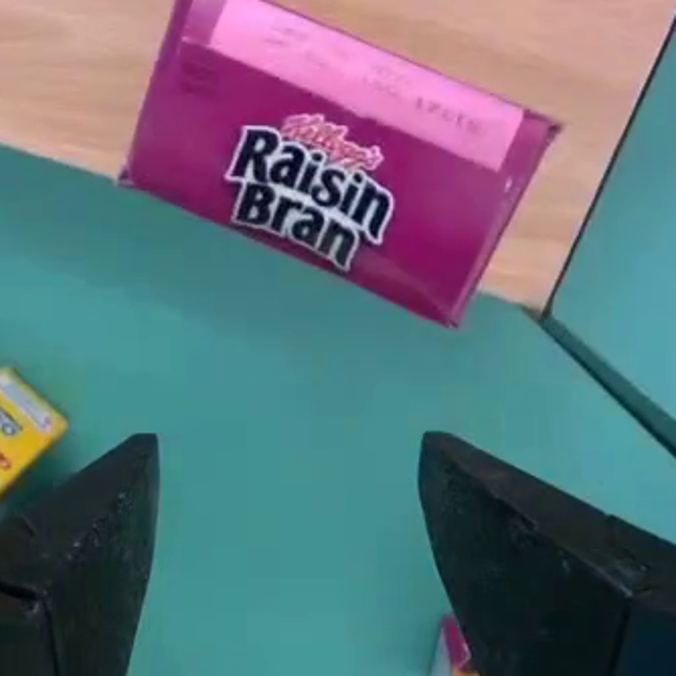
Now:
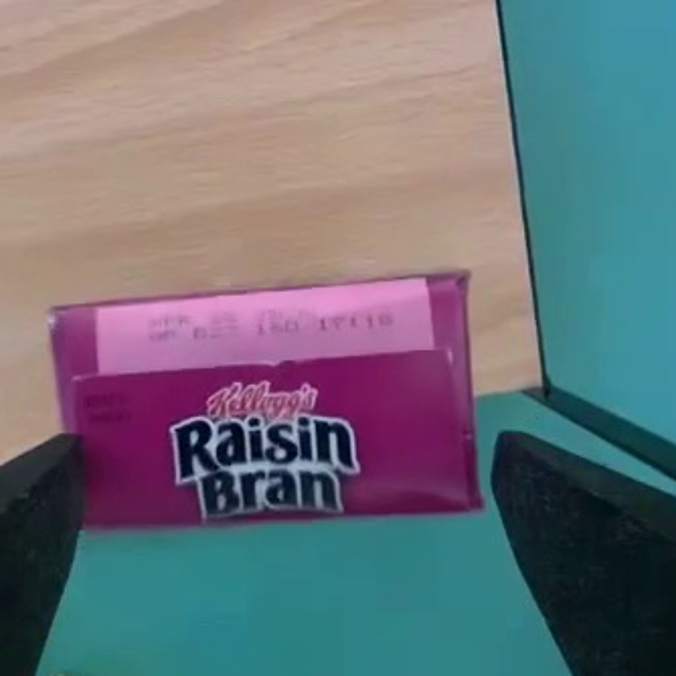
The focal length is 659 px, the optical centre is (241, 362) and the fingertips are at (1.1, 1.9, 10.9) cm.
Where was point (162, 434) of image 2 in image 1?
[234, 127]
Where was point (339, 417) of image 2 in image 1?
[388, 190]
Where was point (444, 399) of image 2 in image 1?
[481, 221]
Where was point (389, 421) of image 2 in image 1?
[426, 216]
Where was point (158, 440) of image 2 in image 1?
[228, 131]
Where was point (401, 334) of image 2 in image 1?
[478, 146]
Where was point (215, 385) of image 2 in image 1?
[301, 108]
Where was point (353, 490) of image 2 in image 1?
[364, 259]
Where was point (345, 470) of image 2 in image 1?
[368, 237]
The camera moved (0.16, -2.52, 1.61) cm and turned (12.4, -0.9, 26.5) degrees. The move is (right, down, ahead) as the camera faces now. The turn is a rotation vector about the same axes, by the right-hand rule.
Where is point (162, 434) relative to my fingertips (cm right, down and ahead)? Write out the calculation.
Match in image 1: (234, 127)
Lens distortion: small
Without the rotation = (234, 127) rotated by (-12.4, 0.9, -26.5) degrees = (177, 298)
Parallax in y = 298 - 434 = -136 px
Pixels from centre = 298 - 362 = -64 px
Depth = (focal length * move down - pixels from centre * move ahead) / parallax = (659 * (-2.52) - (-64) * 1.61) / (-136) = (-1660.68 - (-103.04)) / (-136) = -1557.64 / (-136) = 11.5 cm
Right of the camera = (x - centre x) * depth / focal length = (162 - 241) * 11.5 / 659 = -1.4 cm
Down from the camera = (y - centre y) * depth / focal length = (434 - 362) * 11.5 / 659 = 1.3 cm
Offset = (right, down, depth) - fingertips = (-1.4, 1.3, 11.5) - (1.1, 1.9, 10.9) = (-2.5, -0.6, 0.6) cm
If I closed now, would that point be between the fingertips? maybe
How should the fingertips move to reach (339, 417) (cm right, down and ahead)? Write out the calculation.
Match in image 1: (388, 190)
Lens distortion: small
Without the rotation = (388, 190) rotated by (-12.4, 0.9, -26.5) degrees = (335, 284)
Parallax in y = 284 - 417 = -133 px
Pixels from centre = 284 - 362 = -78 px
Depth = (focal length * move down - pixels from centre * move ahead) / parallax = (659 * (-2.52) - (-78) * 1.61) / (-133) = (-1660.68 - (-125.58)) / (-133) = -1535.1 / (-133) = 11.5 cm
Right of the camera = (x - centre x) * depth / focal length = (339 - 241) * 11.5 / 659 = 1.7 cm
Down from the camera = (y - centre y) * depth / focal length = (417 - 362) * 11.5 / 659 = 1.0 cm
Offset = (right, down, depth) - fingertips = (1.7, 1.0, 11.5) - (1.1, 1.9, 10.9) = (0.6, -0.9, 0.6) cm
If I closed now, would that point be between the fingertips? maybe
